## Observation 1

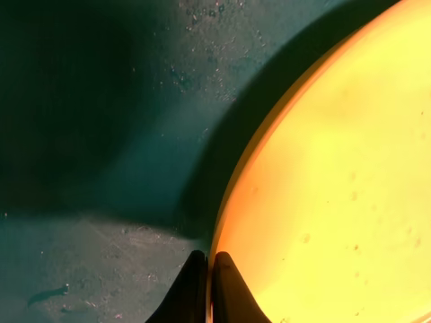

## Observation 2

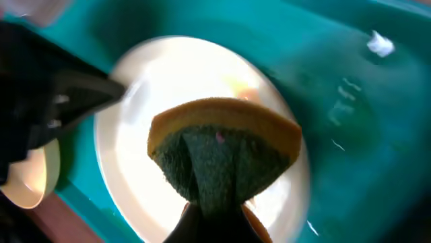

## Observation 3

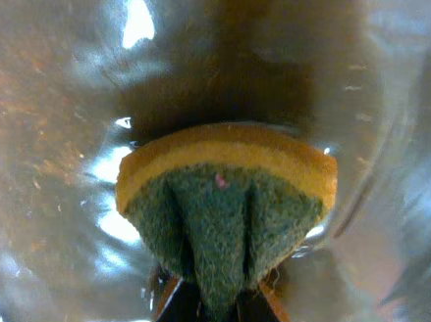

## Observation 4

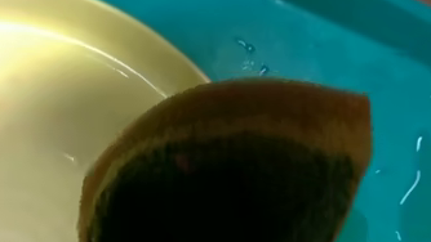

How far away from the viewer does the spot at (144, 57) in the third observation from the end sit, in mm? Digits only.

179

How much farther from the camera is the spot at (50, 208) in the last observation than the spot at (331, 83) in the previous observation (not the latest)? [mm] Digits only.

52

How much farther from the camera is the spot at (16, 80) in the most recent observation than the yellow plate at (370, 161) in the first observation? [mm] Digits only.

30

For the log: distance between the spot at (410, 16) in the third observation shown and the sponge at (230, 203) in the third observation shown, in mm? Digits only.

68

